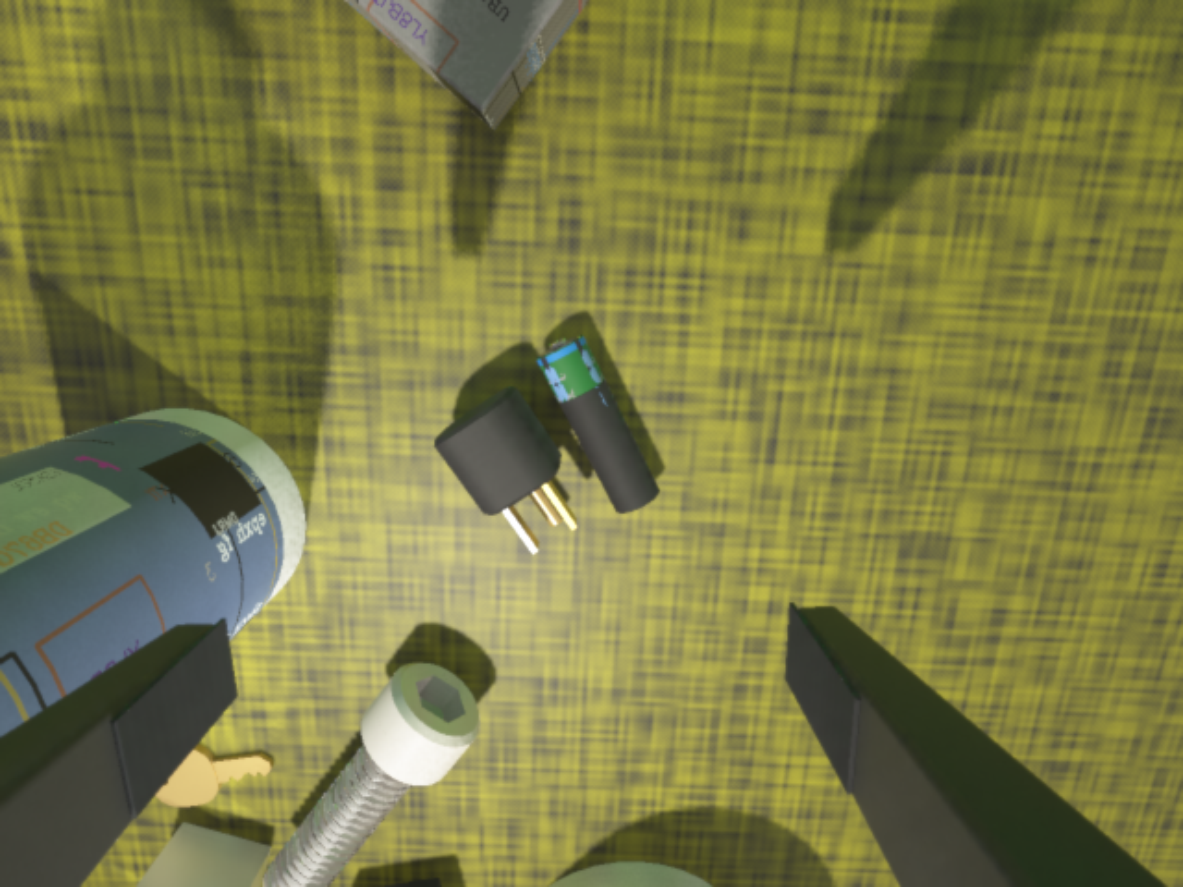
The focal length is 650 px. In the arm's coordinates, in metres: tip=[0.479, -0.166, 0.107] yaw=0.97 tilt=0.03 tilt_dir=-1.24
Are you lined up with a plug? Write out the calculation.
Plug: pixel (505, 461)
Going straight down, the gripper lands at: (544, 480)
Offset right in the picture ≈ -0.010 m
Offset up in the picture ≈ 0.005 m
Picture right, in the arm's axes = (cos(yaw), sin(yaw)) = (cos(0.97), sin(0.97)) = (0.565, 0.825)
Picture up, in the arm's axes = (-sin(yaw), cos(yaw)) = (-0.825, 0.565)
Move = offset right × picture right + offset up × picture up = -0.010 × (0.565, 0.825) + 0.005 × (-0.825, 0.565) = (-0.010, -0.005) m
New position = tip + move = (0.479, -0.166) + (-0.010, -0.005) = (0.469, -0.171) m
Length of the move = √((-0.010)² + (-0.005)²) = 0.011 m
Lined up (within 0.02 m)? 0.011 < 0.02, so yes
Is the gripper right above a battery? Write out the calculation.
Battery: pixel (597, 424)
Going straight down, the gripper lands at: (544, 480)
Offset right in the picture ≈ 0.015 m
Offset up in the picture ≈ 0.012 m
Picture right, in the arm's axes = (cos(yaw), sin(yaw)) = (cos(0.97), sin(0.97)) = (0.565, 0.825)
Picture up, in the arm's axes = (-sin(yaw), cos(yaw)) = (-0.825, 0.565)
Move = offset right × picture right + offset up × picture up = 0.015 × (0.565, 0.825) + 0.012 × (-0.825, 0.565) = (-0.001, 0.019) m
New position = tip + move = (0.479, -0.166) + (-0.001, 0.019) = (0.478, -0.147) m
Length of the move = √((-0.001)² + 0.019²) = 0.019 m
Lined up (within 0.02 m)? 0.019 < 0.02, so yes
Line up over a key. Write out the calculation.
Key: pixel (207, 777)
Going straight down, the gripper lands at: (544, 480)
Offset right in the picture ≈ -0.117 m
Offset up in the picture ≈ -0.108 m
Picture right, in the arm's axes = (cos(yaw), sin(yaw)) = (cos(0.97), sin(0.97)) = (0.565, 0.825)
Picture up, in the arm's axes = (-sin(yaw), cos(yaw)) = (-0.825, 0.565)
Move = offset right × picture right + offset up × picture up = -0.117 × (0.565, 0.825) + (-0.108) × (-0.825, 0.565) = (0.023, -0.158) m
New position = tip + move = (0.479, -0.166) + (0.023, -0.158) = (0.502, -0.324) m
Length of the move = √(0.023² + (-0.158)²) = 0.160 m
Lined up before the move (within 0.02 m)? 0.160 ≥ 0.02, so no
